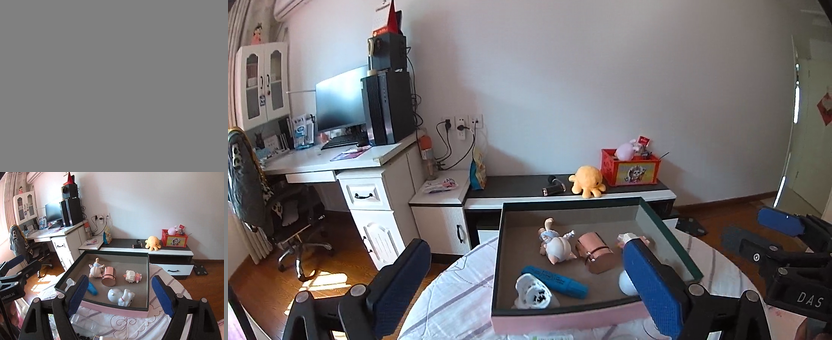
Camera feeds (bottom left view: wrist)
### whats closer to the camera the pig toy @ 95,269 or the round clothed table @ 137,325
The round clothed table is closest.

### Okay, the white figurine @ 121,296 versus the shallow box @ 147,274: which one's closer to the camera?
The white figurine.

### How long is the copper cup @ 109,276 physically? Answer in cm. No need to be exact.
7 centimeters.

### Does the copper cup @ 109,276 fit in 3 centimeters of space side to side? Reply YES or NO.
NO

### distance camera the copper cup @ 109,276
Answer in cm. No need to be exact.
The camera is 29 centimeters from the copper cup @ 109,276.

